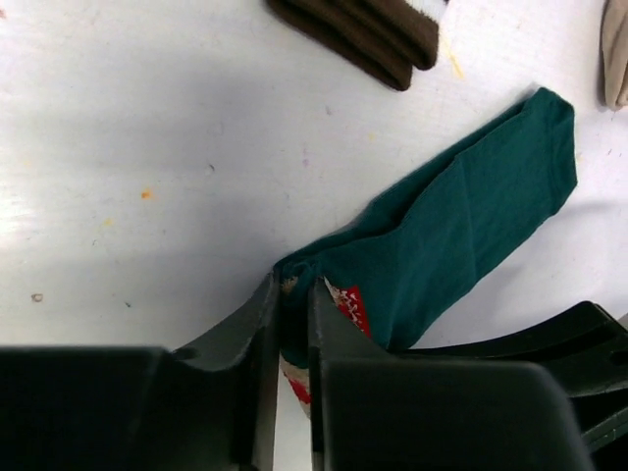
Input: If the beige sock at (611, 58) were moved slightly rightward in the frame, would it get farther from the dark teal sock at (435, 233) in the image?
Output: yes
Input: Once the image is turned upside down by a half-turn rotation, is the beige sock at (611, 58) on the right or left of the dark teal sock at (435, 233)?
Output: left
